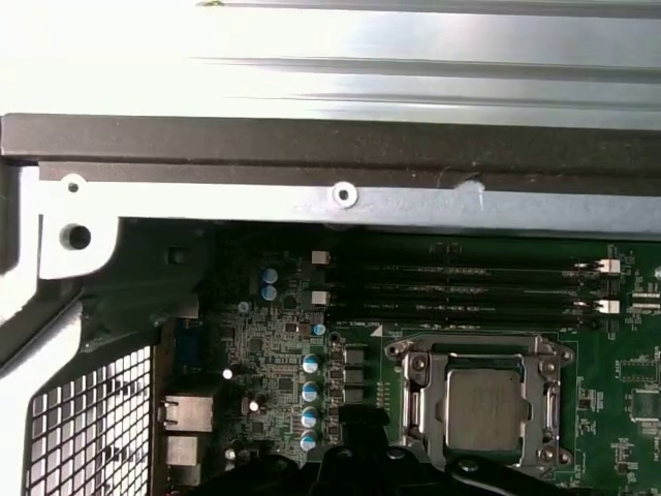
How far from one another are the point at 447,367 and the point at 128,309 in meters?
0.16

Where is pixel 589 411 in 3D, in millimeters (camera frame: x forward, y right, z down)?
(220, 141, 86)

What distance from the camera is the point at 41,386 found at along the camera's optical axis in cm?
9.1

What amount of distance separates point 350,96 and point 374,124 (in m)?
0.19

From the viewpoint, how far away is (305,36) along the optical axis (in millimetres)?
246

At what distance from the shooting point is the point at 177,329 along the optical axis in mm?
211

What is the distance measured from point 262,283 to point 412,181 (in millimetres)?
159

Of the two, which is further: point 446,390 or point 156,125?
point 446,390

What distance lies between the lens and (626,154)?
0.07 m

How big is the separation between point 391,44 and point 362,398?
207 mm

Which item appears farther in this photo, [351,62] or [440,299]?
[351,62]

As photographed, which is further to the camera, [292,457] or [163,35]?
[163,35]

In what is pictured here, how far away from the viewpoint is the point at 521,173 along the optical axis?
0.07 meters

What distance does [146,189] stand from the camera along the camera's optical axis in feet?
0.25

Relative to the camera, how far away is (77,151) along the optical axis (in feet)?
0.24

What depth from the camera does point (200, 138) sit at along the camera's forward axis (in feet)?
0.24

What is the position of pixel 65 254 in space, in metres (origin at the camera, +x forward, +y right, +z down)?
(0.077, -0.050, 0.000)

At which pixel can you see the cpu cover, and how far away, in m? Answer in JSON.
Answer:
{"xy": [485, 357], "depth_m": 0.219}
